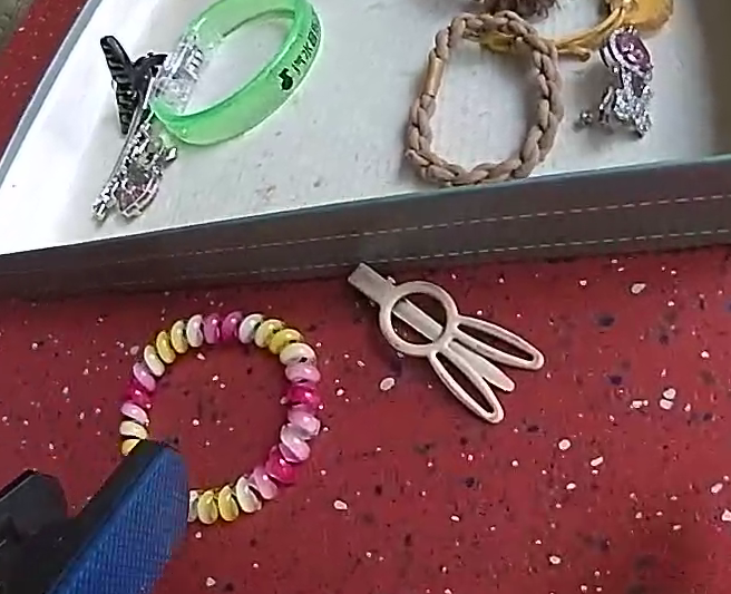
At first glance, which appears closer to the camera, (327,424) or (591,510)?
(591,510)

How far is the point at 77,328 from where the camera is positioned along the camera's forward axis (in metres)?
0.248

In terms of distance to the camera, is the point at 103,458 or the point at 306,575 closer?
the point at 306,575

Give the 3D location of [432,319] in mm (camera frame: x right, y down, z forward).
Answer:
(17, 6, 175)

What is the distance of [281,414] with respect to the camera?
0.188 m

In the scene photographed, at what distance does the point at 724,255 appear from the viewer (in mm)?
149

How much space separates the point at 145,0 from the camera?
0.338 metres

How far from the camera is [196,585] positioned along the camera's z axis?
0.580 feet

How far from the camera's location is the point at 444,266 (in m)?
0.182

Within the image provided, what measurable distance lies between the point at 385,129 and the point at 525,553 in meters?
0.134

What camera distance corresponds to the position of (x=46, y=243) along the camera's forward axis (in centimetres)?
28.1

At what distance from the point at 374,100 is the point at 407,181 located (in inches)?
1.53

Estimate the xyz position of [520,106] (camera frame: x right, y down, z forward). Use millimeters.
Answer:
(45, -56, 193)

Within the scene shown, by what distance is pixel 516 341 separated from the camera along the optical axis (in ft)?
0.535

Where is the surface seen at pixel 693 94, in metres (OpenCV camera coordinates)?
(0.090, -0.056, 0.168)

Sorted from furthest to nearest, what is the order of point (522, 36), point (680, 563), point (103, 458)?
point (103, 458) > point (522, 36) > point (680, 563)

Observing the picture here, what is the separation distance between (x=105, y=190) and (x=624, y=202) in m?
0.206

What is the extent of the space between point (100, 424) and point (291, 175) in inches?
4.20

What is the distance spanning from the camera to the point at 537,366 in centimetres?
16.0

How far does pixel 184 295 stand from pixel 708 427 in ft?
0.545

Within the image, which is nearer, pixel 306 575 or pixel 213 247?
pixel 306 575

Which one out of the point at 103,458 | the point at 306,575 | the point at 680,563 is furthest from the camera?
the point at 103,458

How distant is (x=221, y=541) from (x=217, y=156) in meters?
0.137
